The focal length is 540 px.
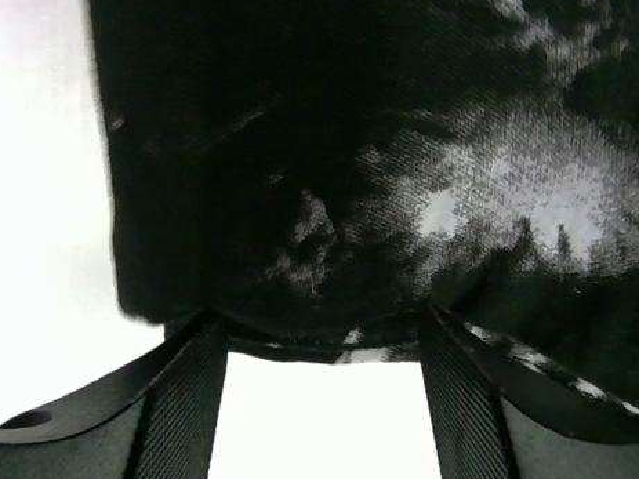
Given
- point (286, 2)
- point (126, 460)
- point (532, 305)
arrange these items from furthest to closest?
point (532, 305) > point (286, 2) > point (126, 460)

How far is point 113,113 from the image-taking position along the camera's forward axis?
0.439 ft

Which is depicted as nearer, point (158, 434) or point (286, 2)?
point (158, 434)

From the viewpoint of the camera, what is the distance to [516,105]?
4.99 inches

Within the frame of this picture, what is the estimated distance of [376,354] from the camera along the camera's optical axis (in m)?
0.162

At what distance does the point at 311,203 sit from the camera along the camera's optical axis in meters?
0.138

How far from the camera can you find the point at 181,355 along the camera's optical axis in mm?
109

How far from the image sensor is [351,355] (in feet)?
0.532

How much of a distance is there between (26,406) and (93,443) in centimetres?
13.7

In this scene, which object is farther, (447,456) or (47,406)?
(447,456)

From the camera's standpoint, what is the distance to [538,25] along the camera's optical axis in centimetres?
11.9

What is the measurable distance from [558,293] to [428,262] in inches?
1.51

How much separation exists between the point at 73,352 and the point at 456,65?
0.459 ft

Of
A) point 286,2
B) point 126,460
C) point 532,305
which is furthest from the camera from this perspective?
point 532,305

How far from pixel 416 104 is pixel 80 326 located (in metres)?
0.118

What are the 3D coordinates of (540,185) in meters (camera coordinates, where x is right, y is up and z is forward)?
(0.056, 0.014, 0.135)

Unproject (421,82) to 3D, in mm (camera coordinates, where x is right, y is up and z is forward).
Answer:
(24, 36, 125)

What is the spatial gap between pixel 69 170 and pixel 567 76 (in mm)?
125

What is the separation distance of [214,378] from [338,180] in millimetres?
59

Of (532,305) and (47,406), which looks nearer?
(47,406)

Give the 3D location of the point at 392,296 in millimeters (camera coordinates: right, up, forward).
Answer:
(20, -15, 145)

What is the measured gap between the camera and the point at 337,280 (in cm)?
14.5

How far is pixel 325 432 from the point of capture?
18.7 centimetres
